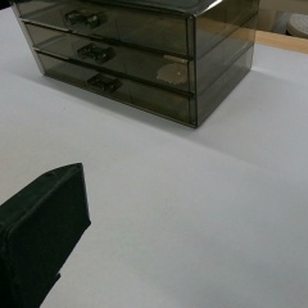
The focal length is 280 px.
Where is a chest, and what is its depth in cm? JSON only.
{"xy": [140, 52], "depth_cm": 24.4}
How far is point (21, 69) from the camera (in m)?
0.372
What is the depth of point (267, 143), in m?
0.249
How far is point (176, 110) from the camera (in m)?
0.266
